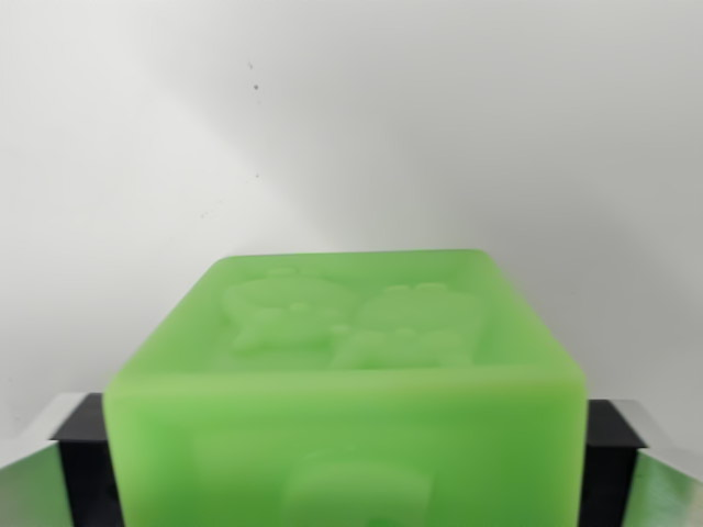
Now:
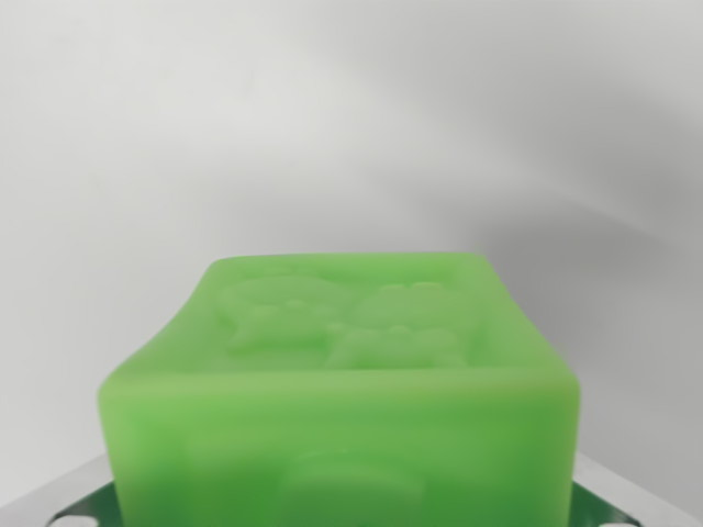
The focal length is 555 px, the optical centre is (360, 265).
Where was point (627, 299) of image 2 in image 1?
out of view
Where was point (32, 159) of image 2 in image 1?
out of view
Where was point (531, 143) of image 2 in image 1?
out of view
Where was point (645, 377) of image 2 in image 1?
out of view
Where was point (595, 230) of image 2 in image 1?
out of view
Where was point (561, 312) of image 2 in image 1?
out of view
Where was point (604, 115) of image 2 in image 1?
out of view
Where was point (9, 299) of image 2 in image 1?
out of view
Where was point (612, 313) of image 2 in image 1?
out of view
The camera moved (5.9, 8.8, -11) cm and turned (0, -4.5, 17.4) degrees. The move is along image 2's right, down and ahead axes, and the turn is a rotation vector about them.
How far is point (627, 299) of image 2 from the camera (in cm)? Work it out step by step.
Same point in image 1: out of view, so can't triangulate
Depth ≈ 25.0 cm
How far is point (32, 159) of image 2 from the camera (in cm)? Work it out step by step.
Same point in image 1: out of view, so can't triangulate
Depth ≈ 23.3 cm
